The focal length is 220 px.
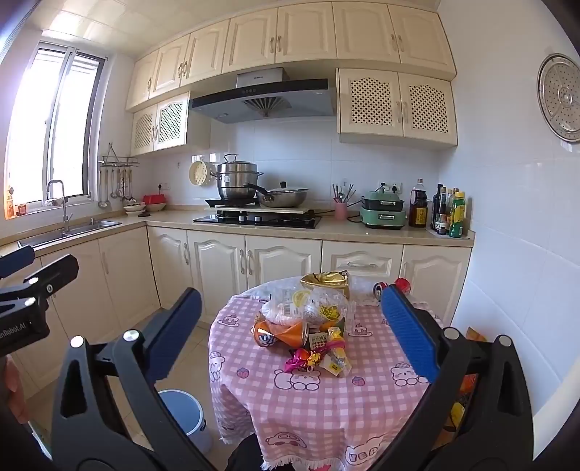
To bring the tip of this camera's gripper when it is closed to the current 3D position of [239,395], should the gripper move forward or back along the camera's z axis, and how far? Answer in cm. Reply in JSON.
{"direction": "forward", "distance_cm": 15.2}

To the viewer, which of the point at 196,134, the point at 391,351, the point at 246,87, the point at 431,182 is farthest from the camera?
the point at 196,134

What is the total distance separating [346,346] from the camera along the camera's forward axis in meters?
0.406

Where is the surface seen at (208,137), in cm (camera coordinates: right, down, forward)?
(-70.9, -74.7, 174.5)

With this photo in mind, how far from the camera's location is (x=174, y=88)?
1.311 meters

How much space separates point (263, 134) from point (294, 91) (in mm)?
617

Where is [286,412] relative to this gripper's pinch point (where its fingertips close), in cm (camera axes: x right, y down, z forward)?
(-0.8, 24.7, 12.0)

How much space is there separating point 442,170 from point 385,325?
133.0 centimetres

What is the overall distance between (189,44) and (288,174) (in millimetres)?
1399

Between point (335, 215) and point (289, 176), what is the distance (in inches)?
18.03

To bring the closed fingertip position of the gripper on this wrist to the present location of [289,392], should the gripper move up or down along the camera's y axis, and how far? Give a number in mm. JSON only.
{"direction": "down", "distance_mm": 239}

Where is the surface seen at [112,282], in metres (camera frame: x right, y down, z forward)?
(-1.129, 0.372, 1.047)

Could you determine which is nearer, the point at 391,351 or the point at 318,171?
the point at 391,351

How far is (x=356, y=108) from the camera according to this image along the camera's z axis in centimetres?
116.3

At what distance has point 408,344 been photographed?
0.255 feet

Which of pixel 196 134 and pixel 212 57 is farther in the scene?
pixel 196 134

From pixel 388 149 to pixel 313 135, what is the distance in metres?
0.556

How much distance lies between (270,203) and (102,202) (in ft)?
4.894

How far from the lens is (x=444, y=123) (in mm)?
1038

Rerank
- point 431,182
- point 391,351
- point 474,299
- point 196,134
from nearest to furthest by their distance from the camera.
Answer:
point 391,351 → point 474,299 → point 431,182 → point 196,134

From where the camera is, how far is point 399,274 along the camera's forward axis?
1.023 metres

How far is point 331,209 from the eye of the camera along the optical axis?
5.253 feet

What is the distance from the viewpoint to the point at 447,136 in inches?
41.25

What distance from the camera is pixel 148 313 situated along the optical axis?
134.3 cm

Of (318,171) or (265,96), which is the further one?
(318,171)

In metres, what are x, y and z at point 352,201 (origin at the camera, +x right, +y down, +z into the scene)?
(0.436, -0.156, 1.542)

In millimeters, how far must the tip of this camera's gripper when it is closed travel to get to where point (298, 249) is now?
1001
